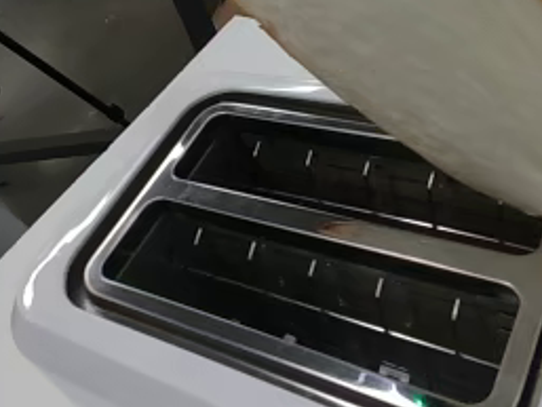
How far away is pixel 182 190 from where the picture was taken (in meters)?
0.245

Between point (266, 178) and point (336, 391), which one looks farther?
point (266, 178)

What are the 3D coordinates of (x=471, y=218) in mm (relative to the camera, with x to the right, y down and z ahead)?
(73, 5, 234)

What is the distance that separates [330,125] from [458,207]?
0.186 ft

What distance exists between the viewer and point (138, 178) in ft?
0.834

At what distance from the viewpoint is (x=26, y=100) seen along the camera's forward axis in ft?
7.547

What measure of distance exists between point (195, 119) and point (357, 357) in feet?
0.387

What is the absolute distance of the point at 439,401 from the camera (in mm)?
168

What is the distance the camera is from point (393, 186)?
0.803ft

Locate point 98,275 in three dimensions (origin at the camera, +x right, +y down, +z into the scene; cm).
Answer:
(-6.1, 2.5, 22.9)

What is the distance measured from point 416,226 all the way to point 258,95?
0.276ft

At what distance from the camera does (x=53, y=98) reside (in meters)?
2.255

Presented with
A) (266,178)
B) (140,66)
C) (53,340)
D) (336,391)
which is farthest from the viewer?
(140,66)

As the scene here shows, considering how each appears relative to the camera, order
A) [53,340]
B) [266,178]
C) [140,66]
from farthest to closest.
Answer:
[140,66], [266,178], [53,340]

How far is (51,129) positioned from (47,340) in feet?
6.724

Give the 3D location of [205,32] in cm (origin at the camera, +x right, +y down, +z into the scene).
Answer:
(-14.2, -37.1, 138.3)

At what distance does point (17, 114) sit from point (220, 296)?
7.194ft

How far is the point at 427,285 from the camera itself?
7.93 inches

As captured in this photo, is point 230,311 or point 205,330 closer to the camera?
point 205,330

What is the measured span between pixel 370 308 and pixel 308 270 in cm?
2.5

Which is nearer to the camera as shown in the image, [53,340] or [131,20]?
[53,340]

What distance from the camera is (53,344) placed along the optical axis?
21.8 centimetres

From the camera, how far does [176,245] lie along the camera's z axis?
0.847ft
